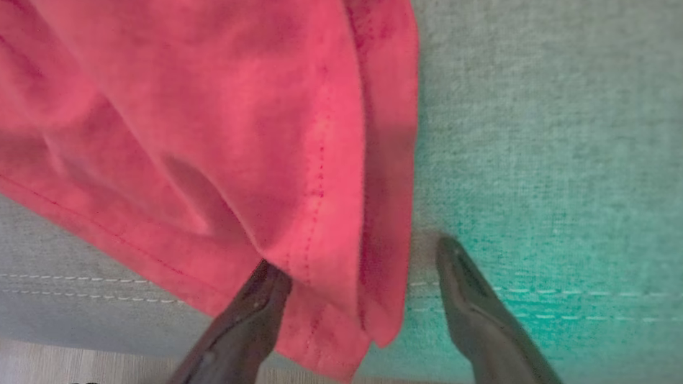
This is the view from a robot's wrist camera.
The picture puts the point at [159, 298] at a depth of 0.131 meters.
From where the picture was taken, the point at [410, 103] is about 0.086 meters away.
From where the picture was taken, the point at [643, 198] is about 0.079 meters away.
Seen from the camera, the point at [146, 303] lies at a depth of 0.133 meters.
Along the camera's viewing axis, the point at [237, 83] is 0.090 meters out.
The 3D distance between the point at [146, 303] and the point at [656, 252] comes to 0.162 meters.
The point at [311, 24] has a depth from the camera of 0.087 meters.
